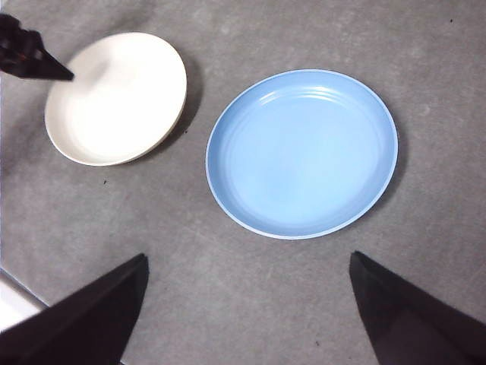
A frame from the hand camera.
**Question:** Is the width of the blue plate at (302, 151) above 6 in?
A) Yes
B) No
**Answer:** A

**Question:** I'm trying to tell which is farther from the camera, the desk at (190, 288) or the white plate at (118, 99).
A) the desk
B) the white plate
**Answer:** B

